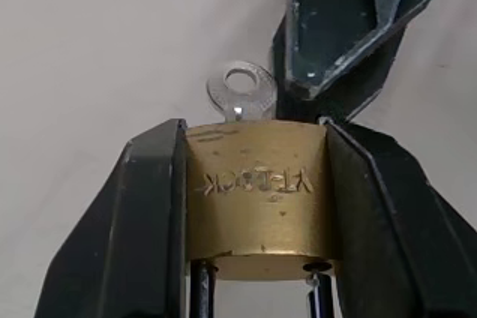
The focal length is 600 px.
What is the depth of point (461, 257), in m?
0.063
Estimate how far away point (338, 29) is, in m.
0.096
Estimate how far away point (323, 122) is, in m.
0.100
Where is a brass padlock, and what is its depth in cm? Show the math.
Position in the image: (257, 174)
Edge pixels: (261, 122), (263, 279)
Size in the image = sqrt((263 - 261)**2 + (279 - 122)**2) = 157 px
Real size ~ 2.5 cm
Distance from the camera = focal length * real size / size in the image = 600 * 2.5 / 157 = 9.6 cm
